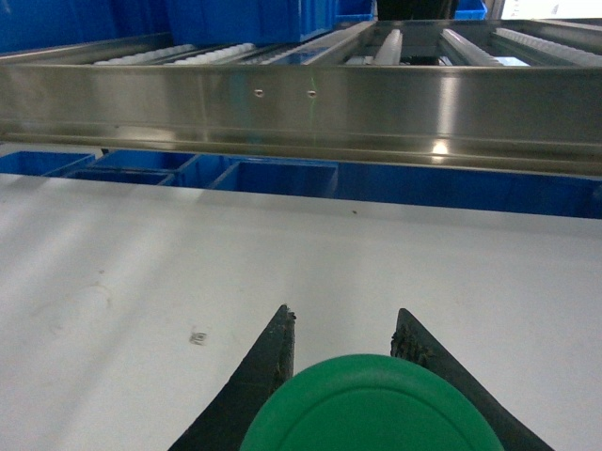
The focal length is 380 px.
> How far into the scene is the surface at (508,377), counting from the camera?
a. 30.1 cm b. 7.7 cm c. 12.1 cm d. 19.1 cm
a. 30.1 cm
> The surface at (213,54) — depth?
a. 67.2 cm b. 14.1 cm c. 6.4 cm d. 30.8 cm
a. 67.2 cm
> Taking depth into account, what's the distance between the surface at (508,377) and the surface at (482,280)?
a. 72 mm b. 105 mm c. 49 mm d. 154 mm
b. 105 mm
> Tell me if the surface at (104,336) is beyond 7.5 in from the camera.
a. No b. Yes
b. Yes
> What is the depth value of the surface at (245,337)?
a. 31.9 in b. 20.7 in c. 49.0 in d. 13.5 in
d. 13.5 in
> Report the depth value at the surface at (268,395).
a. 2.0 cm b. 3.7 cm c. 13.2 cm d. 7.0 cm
d. 7.0 cm
